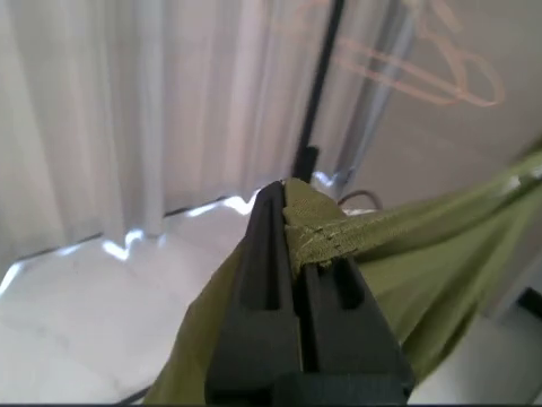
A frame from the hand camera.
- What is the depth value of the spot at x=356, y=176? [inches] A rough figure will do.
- 68 in
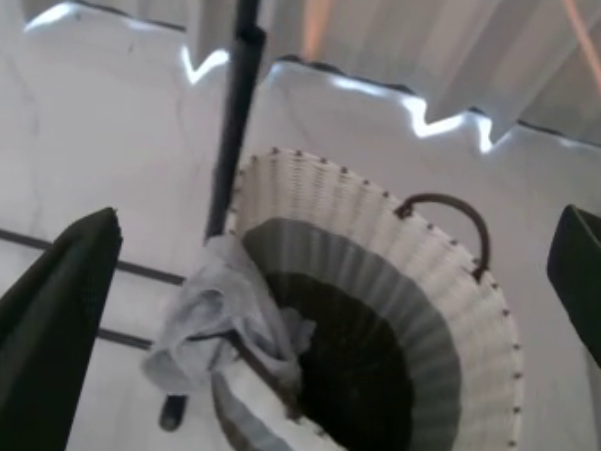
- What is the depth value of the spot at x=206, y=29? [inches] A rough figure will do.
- 52 in
